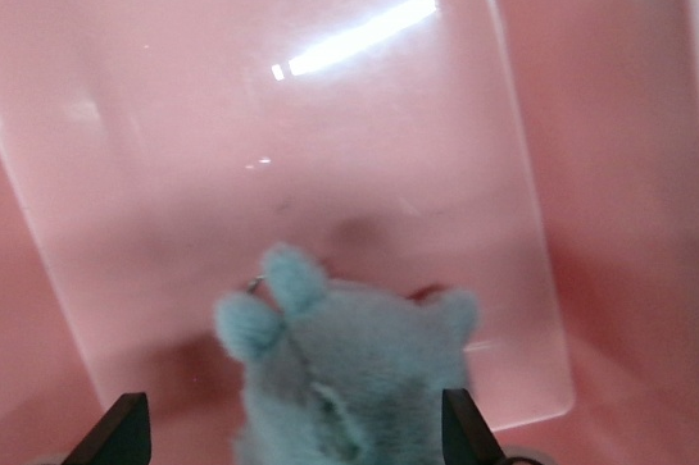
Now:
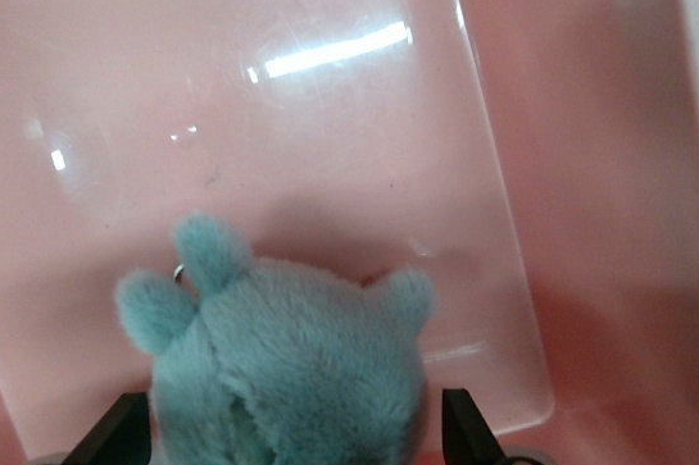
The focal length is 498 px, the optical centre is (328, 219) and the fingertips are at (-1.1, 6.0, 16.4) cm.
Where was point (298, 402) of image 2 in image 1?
[377, 407]
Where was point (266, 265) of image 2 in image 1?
[340, 289]
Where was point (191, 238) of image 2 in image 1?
[278, 267]
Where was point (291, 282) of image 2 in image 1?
[364, 305]
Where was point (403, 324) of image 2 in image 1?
[455, 337]
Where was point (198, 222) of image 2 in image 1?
[285, 252]
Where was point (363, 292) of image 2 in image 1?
[422, 312]
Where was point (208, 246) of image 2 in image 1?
[292, 273]
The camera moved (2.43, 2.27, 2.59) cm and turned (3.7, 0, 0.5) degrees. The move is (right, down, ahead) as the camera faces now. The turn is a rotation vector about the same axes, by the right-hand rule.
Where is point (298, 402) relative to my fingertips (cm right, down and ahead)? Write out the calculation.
In image 1: (377, 407)
Lens distortion: small
With the camera's turn undone = (377, 407) rotated by (-3.7, 0, -0.5) degrees = (380, 444)
Parallax in x = 380 - 298 = 82 px
Pixels from centre = 380 - 328 = 52 px
Depth = (focal length * move right - pixels from centre * move ahead) / parallax = (498 * 2.43 - 52 * 2.59) / 82 = (1210.14 - 134.68) / 82 = 1075.46 / 82 = 13.1 cm
Right of the camera = (x - centre x) * depth / focal length = (298 - 328) * 13.1 / 498 = -0.8 cm
Down from the camera = (y - centre y) * depth / focal length = (402 - 219) * 13.1 / 498 = 4.8 cm
From the fingertips = (right, down, depth) - fingertips = (-0.8, 4.8, 13.1) - (-1.1, 6.0, 16.4) = (0.3, -1.2, -3.3) cm
Between the fingers? maybe
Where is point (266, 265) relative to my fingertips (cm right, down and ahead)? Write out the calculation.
In image 1: (340, 289)
Lens distortion: small
With the camera's turn undone = (340, 289) rotated by (-3.7, 0, -0.5) degrees = (341, 322)
Parallax in x = 341 - 266 = 75 px
Pixels from centre = 341 - 328 = 13 px
Depth = (focal length * move right - pixels from centre * move ahead) / parallax = (498 * 2.43 - 13 * 2.59) / 75 = (1210.14 - 33.67) / 75 = 1176.47 / 75 = 15.7 cm
Right of the camera = (x - centre x) * depth / focal length = (266 - 328) * 15.7 / 498 = -2.0 cm
Down from the camera = (y - centre y) * depth / focal length = (265 - 219) * 15.7 / 498 = 1.5 cm
From the fingertips = (right, down, depth) - fingertips = (-2.0, 1.5, 15.7) - (-1.1, 6.0, 16.4) = (-0.9, -4.5, -0.7) cm
Between the fingers? no
